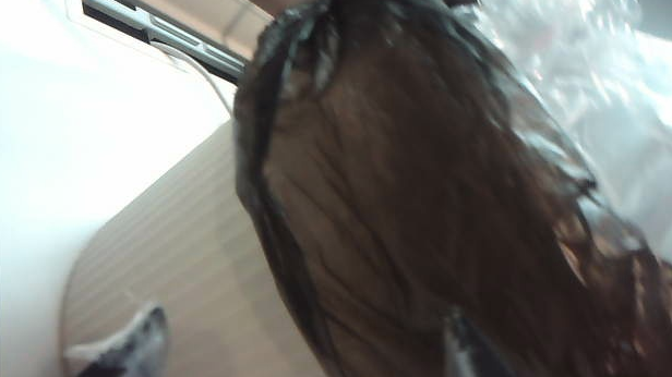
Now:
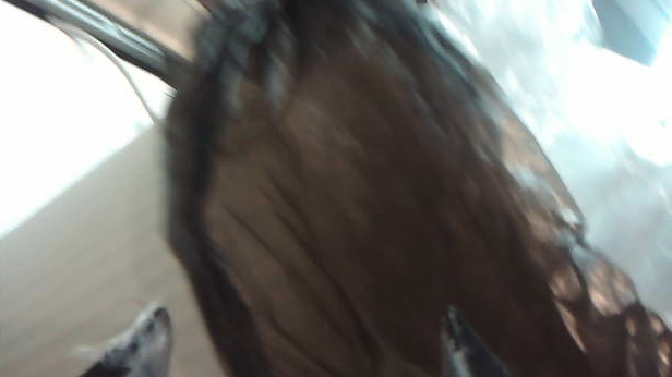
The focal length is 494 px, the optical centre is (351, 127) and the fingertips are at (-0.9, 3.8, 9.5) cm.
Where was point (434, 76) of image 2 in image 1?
[451, 59]
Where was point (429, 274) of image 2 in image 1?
[448, 220]
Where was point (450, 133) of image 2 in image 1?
[463, 104]
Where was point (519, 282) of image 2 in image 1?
[525, 226]
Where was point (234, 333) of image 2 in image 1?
[288, 266]
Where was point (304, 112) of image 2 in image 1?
[344, 93]
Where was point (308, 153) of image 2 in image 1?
[346, 125]
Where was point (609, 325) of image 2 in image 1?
[611, 265]
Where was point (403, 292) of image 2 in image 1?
[427, 236]
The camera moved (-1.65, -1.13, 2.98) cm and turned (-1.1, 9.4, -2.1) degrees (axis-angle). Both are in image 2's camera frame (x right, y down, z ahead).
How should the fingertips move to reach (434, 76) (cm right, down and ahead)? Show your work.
Match in image 1: (451, 59)
Lens distortion: small
Corrected for the turn = (451, 59) rotated by (1.1, -9.4, 2.1) degrees = (371, 53)
Shift in x = 371 - 434 = -63 px
Pixels from centre = 371 - 351 = 20 px
Depth = (focal length * move right - pixels from centre * move ahead) / shift = (494 * (-1.65) - 20 * 2.98) / (-63) = (-815.1 - 59.6) / (-63) = -874.7 / (-63) = 13.9 cm
Right of the camera = (x - centre x) * depth / focal length = (434 - 351) * 13.9 / 494 = 2.3 cm
Down from the camera = (y - centre y) * depth / focal length = (76 - 127) * 13.9 / 494 = -1.4 cm
Offset = (right, down, depth) - fingertips = (2.3, -1.4, 13.9) - (-0.9, 3.8, 9.5) = (3.2, -5.2, 4.4) cm
Between the fingers? no
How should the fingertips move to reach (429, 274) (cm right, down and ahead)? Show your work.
Match in image 1: (448, 220)
Lens distortion: small
Corrected for the turn = (448, 220) rotated by (1.1, -9.4, 2.1) degrees = (362, 211)
Shift in x = 362 - 429 = -67 px
Pixels from centre = 362 - 351 = 11 px
Depth = (focal length * move right - pixels from centre * move ahead) / shift = (494 * (-1.65) - 11 * 2.98) / (-67) = (-815.1 - 32.78) / (-67) = -847.88 / (-67) = 12.7 cm
Right of the camera = (x - centre x) * depth / focal length = (429 - 351) * 12.7 / 494 = 2.0 cm
Down from the camera = (y - centre y) * depth / focal length = (274 - 127) * 12.7 / 494 = 3.8 cm
Offset = (right, down, depth) - fingertips = (2.0, 3.8, 12.7) - (-0.9, 3.8, 9.5) = (2.9, 0.0, 3.2) cm
Between the fingers? no
